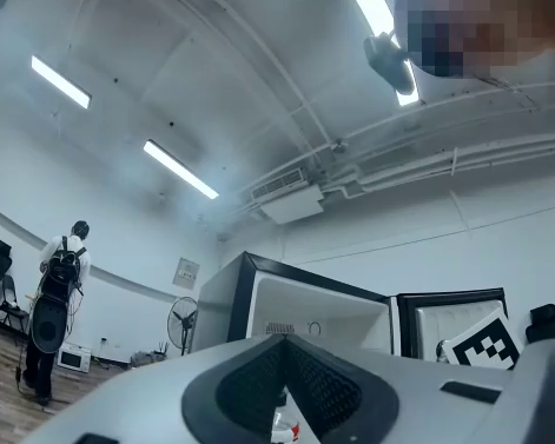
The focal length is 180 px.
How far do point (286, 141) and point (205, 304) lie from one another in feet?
8.558

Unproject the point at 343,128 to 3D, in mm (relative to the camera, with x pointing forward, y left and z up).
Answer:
(2297, -898, 1329)

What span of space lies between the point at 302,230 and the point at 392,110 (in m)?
2.304

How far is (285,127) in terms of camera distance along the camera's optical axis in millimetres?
2214

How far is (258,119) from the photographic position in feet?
7.554

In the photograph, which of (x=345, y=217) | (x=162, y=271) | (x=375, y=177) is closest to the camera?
(x=375, y=177)

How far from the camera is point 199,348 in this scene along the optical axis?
0.279m

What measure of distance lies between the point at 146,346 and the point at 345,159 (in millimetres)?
4691

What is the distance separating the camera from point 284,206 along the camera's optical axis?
2.794 meters

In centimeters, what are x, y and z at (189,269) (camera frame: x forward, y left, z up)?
(355.6, 191.9, -97.6)

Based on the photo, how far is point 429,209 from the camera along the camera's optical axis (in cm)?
193.1

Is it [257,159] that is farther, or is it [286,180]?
[257,159]

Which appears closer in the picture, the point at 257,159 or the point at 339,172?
the point at 339,172

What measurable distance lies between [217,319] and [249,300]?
0.241 ft

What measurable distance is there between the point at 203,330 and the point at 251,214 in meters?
3.446

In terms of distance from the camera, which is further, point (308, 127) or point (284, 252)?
point (284, 252)

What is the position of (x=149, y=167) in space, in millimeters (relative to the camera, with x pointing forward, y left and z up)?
(2910, 2355, 1047)

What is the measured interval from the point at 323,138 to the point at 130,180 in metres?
3.625

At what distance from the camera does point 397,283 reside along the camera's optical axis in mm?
1779

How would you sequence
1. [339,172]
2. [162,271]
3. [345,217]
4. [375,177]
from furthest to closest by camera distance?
[162,271], [345,217], [339,172], [375,177]

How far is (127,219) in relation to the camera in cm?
282.7

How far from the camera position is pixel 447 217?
1728 mm

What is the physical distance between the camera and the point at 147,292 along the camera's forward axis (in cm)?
281.7
